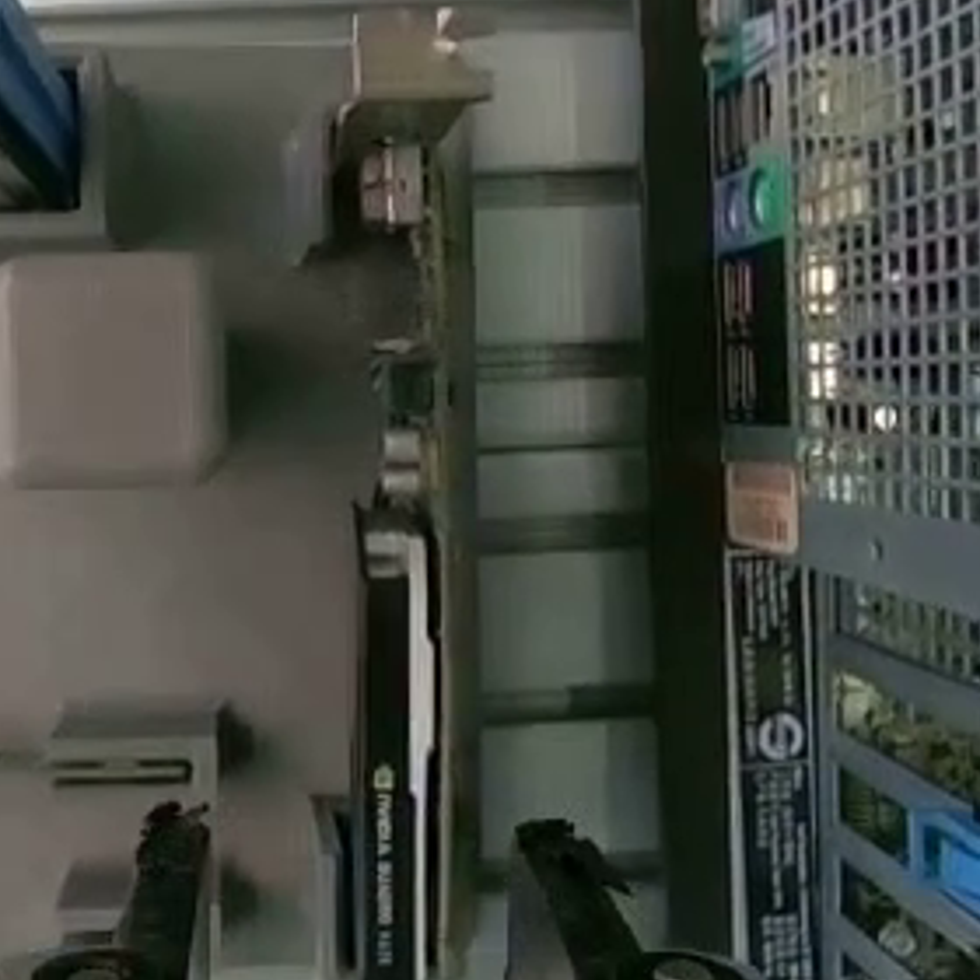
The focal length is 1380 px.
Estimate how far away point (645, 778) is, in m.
0.320
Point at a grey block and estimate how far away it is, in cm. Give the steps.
Position in the image: (110, 372)
Edge pixels: (104, 253), (110, 484)
Span in the image = sqrt((110 - 104)**2 + (484 - 253)**2) = 231 px
True span ~ 2.8 cm
Depth = focal length * true span / span in the image = 1380 * 2.8 / 231 = 16.7 cm
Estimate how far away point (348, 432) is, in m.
0.311
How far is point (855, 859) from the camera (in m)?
0.289
